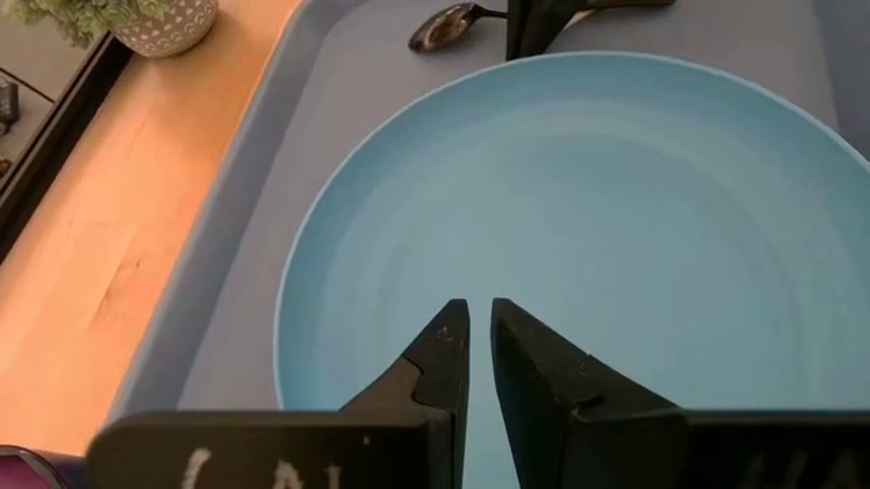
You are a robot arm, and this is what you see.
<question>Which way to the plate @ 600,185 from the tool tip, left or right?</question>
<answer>Right.</answer>
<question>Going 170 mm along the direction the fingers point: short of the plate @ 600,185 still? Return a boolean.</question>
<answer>False</answer>
